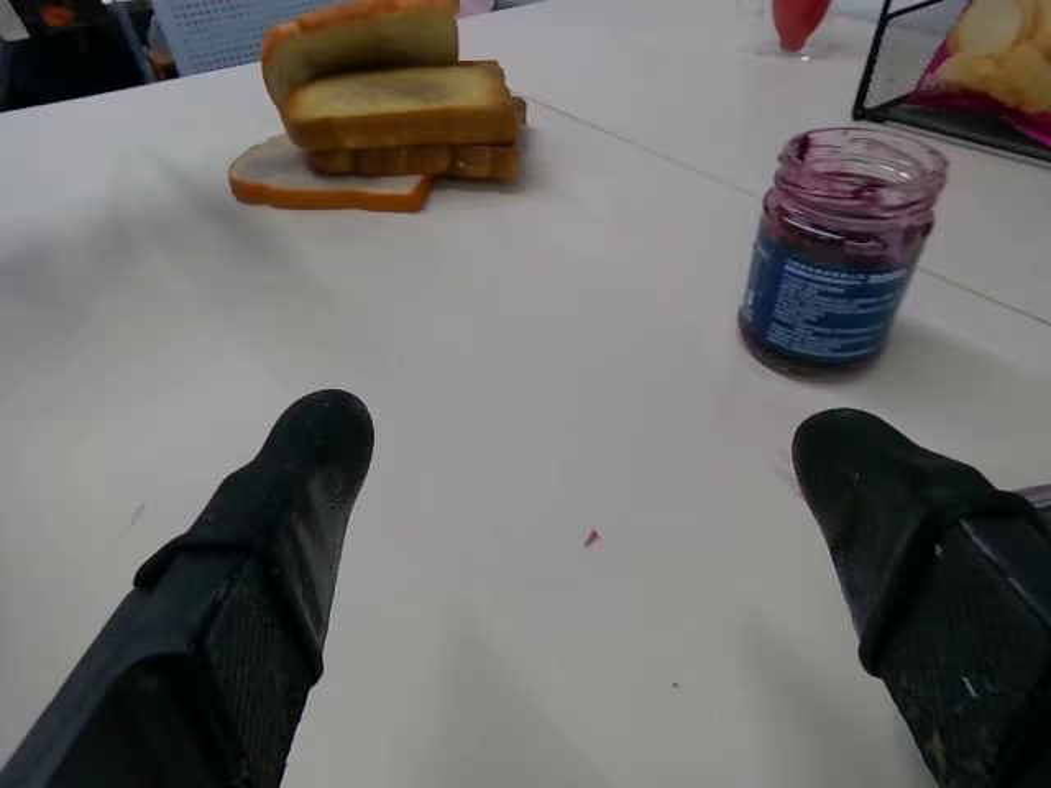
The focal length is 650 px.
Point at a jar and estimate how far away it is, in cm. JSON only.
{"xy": [848, 206], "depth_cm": 21.4}
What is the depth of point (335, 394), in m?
0.10
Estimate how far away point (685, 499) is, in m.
0.21
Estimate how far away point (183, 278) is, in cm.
33.7
